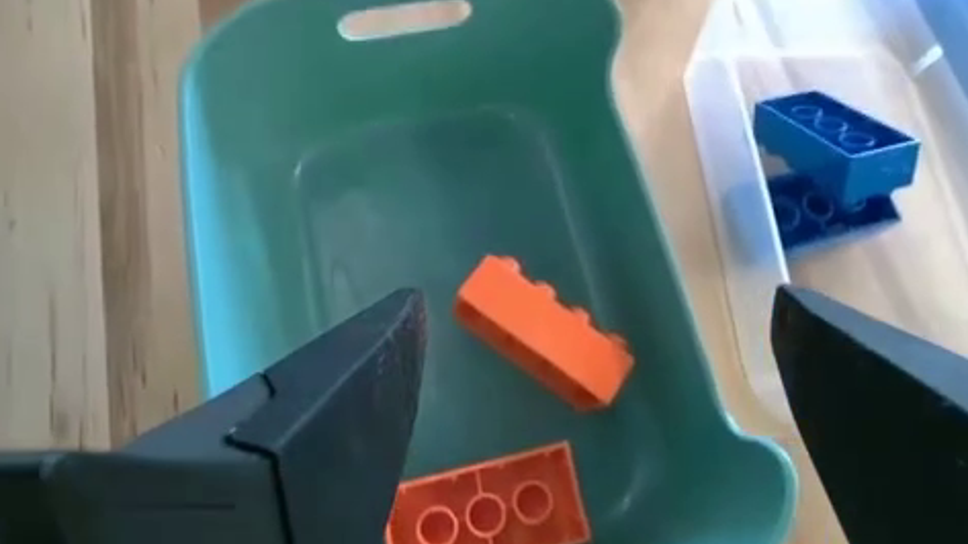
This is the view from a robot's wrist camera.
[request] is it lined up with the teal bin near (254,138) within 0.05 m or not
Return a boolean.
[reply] false
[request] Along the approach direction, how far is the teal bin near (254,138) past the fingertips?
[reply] I'd say 13.6 cm.
